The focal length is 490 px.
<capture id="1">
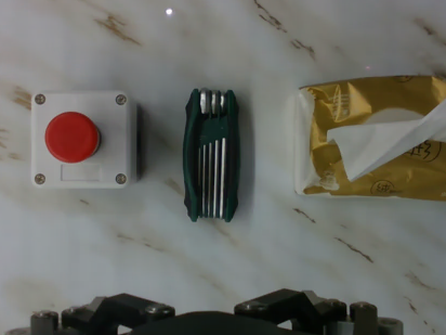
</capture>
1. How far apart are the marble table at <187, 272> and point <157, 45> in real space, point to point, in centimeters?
19.6 centimetres
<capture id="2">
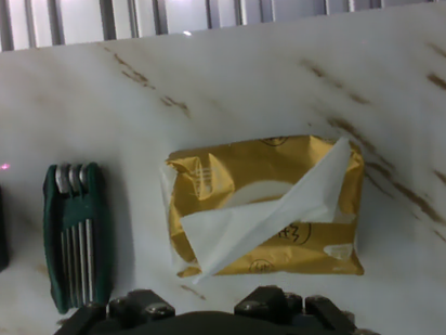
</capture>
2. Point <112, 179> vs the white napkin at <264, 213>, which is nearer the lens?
The white napkin at <264, 213>
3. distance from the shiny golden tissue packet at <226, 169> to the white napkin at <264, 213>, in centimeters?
4.7 centimetres
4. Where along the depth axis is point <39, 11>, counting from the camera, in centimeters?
36.7 centimetres
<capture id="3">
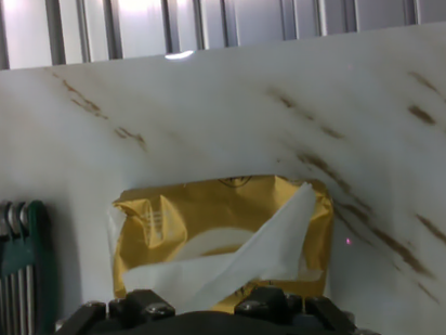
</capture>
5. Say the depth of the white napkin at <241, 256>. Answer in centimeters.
23.9 centimetres
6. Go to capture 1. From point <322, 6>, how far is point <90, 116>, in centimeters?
22.1 centimetres
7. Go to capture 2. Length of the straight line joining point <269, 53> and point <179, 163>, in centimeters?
10.9 centimetres
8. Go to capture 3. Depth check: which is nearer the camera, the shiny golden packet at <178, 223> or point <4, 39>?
The shiny golden packet at <178, 223>
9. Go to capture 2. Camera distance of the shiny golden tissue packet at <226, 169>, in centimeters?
32.3 centimetres
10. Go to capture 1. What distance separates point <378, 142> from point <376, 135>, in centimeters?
0.5 centimetres
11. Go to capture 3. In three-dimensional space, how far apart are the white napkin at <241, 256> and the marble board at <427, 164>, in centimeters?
15.9 centimetres
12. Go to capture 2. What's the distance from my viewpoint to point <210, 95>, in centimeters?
36.7 centimetres
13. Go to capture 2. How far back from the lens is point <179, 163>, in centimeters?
33.1 centimetres
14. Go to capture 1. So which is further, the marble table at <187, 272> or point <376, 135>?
The marble table at <187, 272>
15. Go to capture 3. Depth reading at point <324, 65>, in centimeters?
32.5 centimetres
